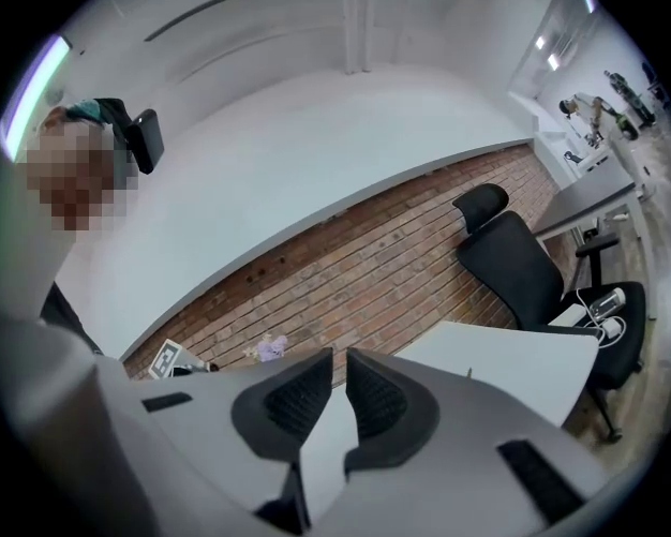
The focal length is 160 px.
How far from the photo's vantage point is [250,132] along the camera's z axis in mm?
832

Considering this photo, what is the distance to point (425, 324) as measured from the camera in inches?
26.33

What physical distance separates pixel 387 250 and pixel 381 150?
1.735 ft

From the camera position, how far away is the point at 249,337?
712 mm

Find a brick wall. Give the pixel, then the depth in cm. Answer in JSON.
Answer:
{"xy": [359, 273], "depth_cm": 74.0}

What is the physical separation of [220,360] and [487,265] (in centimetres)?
139.8

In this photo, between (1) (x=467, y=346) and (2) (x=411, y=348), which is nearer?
(1) (x=467, y=346)

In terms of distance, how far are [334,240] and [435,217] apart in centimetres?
56.7

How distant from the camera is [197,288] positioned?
655mm

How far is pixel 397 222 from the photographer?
2.565ft

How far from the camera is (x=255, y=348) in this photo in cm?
56.0

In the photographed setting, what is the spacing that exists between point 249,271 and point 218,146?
0.959 meters

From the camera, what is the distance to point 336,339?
27.04 inches

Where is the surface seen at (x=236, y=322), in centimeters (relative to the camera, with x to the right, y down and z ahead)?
(-50.4, 27.2, 73.0)

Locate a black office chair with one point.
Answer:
[519,263]

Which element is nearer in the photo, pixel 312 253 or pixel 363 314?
pixel 363 314

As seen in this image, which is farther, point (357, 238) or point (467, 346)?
point (357, 238)

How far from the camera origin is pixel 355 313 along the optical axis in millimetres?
704

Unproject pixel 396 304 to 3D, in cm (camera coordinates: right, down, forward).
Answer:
(27.4, 16.6, 69.8)
